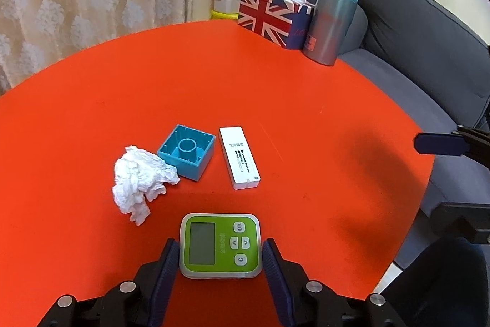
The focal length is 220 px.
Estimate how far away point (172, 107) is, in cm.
20.6
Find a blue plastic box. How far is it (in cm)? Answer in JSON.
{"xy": [187, 151], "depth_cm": 14.9}
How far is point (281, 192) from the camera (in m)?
0.163
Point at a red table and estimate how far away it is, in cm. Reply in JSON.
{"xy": [75, 99], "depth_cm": 21.0}
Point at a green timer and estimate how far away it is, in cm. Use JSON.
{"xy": [220, 250], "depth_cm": 12.0}
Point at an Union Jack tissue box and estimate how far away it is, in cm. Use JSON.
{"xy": [270, 20], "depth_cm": 31.3}
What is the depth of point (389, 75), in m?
0.486
